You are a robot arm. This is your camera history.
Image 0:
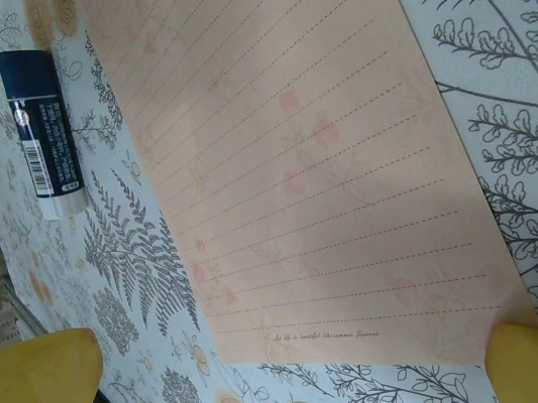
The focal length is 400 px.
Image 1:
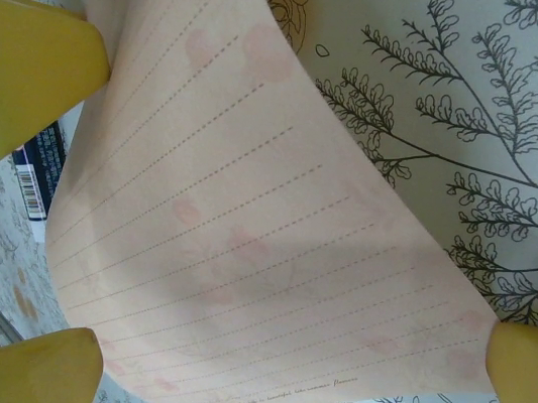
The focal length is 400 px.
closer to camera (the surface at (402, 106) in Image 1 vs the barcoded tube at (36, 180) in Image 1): The surface at (402, 106) in Image 1.
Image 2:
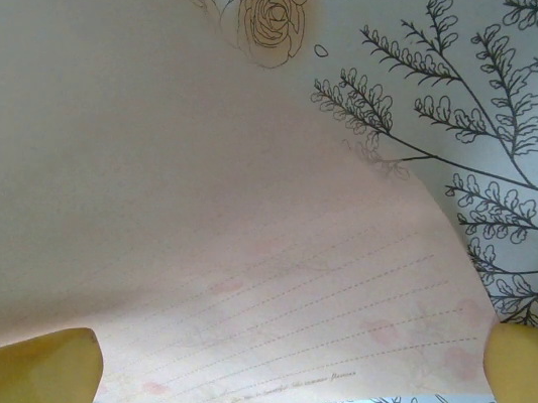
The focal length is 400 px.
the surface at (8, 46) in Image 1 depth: 83 mm.
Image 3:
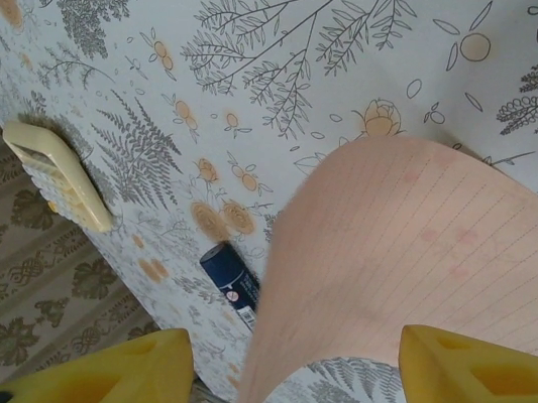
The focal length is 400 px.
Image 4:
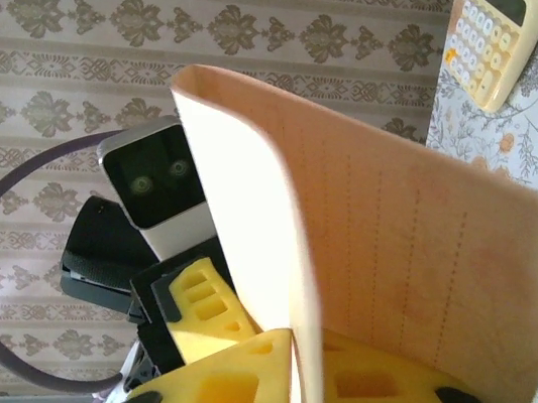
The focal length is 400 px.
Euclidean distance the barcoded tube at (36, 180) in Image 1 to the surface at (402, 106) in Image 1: 221 mm.
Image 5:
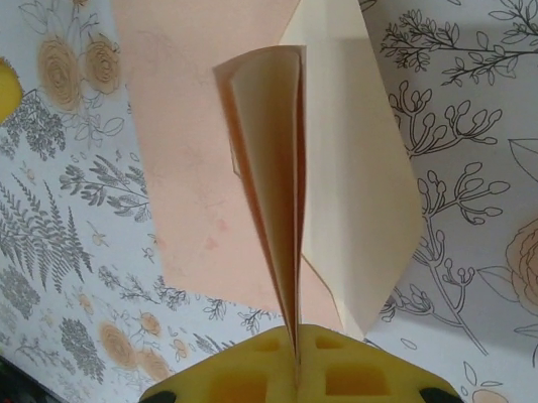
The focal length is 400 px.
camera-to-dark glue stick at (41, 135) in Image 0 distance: 229 mm.
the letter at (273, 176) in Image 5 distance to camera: 79 mm.
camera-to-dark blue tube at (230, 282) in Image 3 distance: 302 mm.
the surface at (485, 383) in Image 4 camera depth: 69 mm.
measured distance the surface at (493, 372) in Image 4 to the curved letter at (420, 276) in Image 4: 21 mm.
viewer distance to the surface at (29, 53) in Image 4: 573 mm.
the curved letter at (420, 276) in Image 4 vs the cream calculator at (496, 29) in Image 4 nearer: The curved letter.
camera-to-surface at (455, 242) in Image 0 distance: 90 mm.
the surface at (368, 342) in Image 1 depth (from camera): 113 mm.
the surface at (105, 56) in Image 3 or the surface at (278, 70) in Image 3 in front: The surface at (278, 70) in Image 3.
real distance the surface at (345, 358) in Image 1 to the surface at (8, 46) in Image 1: 118 mm.
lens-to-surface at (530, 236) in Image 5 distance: 120 mm.
